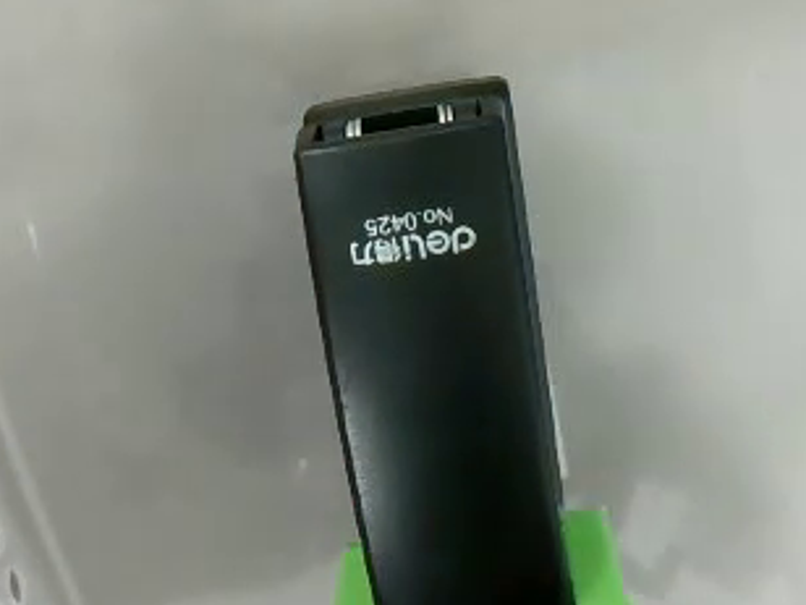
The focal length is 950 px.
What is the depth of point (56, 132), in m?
0.155
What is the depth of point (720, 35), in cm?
16.8
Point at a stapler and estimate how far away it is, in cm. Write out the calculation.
Pixel: (440, 459)
Endpoints: (350, 480), (555, 453)
Span in pixels = √((555 − 350)² + (480 − 453)²) = 207 px
Physical span ≈ 2.7 cm
Depth = focal length × physical span / span in pixels = 950 × 2.7 / 207 = 12.4 cm
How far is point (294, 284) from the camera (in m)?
0.170
